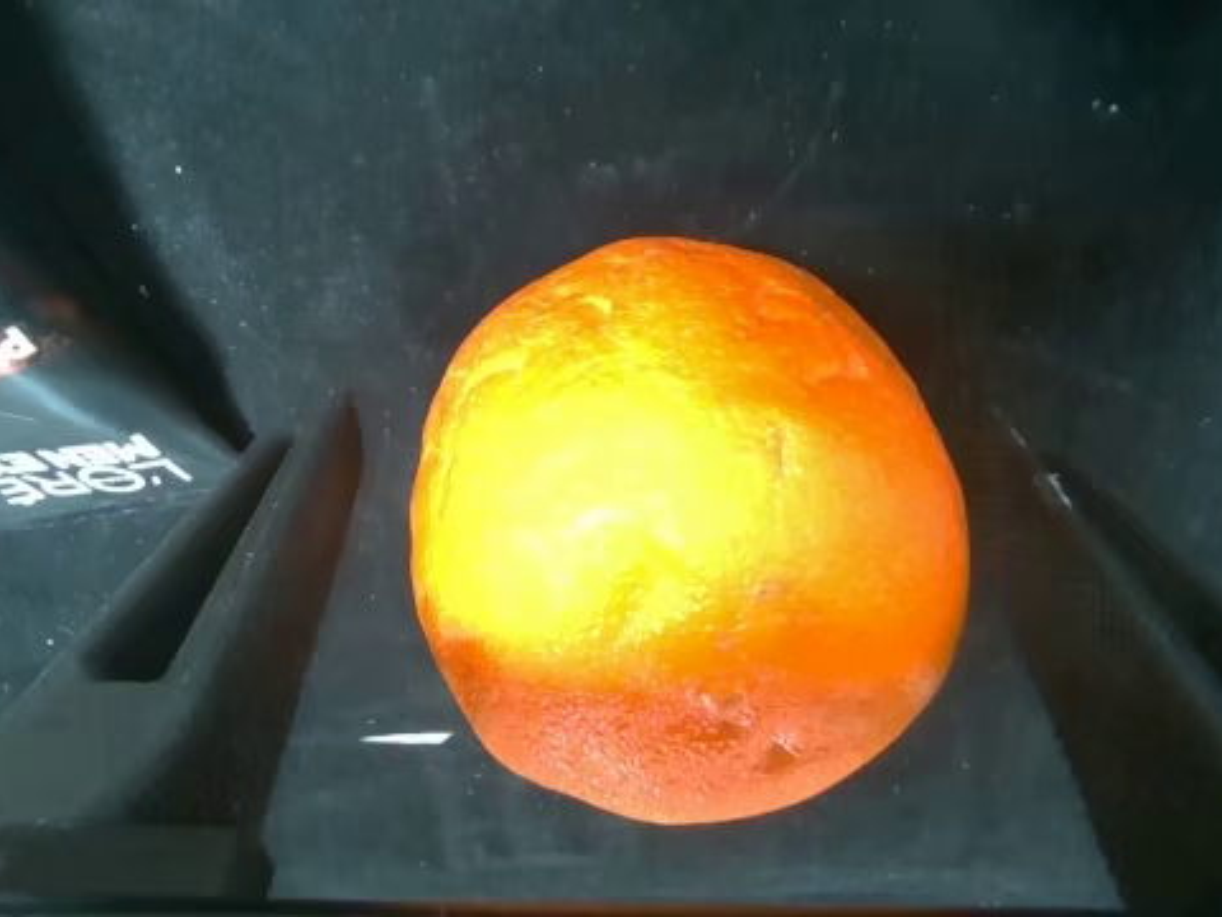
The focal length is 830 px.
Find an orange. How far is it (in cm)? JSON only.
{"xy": [691, 561], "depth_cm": 7.9}
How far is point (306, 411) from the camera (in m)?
0.148
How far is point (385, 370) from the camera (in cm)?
14.4
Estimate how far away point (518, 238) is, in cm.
13.1
